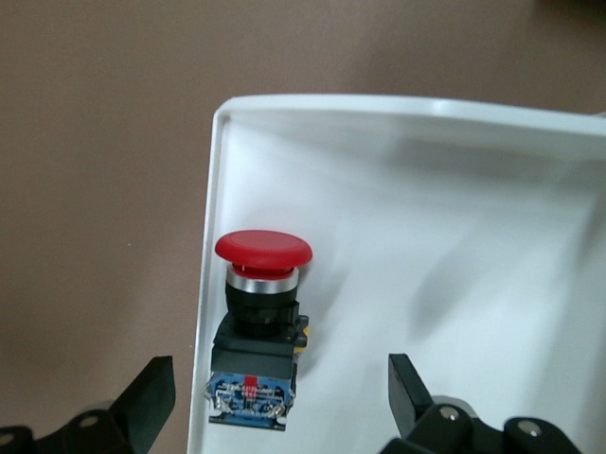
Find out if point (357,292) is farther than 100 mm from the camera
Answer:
yes
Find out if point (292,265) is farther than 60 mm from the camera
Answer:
yes
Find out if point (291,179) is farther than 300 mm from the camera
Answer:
no
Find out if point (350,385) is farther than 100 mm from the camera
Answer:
yes
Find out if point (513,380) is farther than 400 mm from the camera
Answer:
no
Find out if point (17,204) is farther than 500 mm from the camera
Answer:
no
